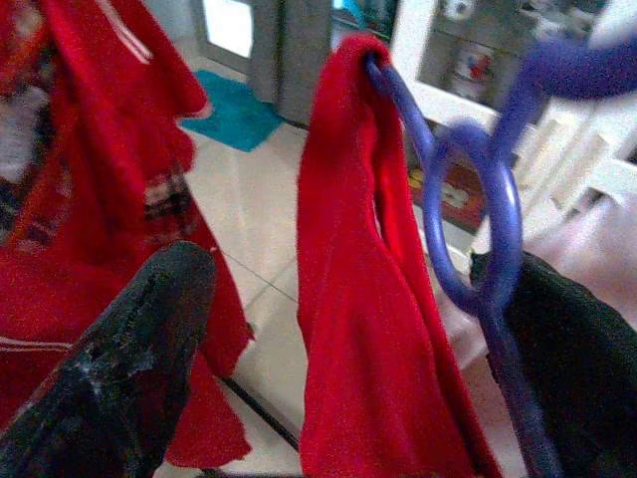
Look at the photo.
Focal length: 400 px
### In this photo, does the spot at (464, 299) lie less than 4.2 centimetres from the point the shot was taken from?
no

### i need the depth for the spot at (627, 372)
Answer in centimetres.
It's 6.1 centimetres away.

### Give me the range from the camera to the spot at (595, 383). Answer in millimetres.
Around 65 millimetres.

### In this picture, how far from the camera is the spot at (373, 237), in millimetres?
That's 135 millimetres.

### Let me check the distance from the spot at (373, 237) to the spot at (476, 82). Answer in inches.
approx 33.3 inches

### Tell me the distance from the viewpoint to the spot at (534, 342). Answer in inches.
Estimated at 3.1 inches.

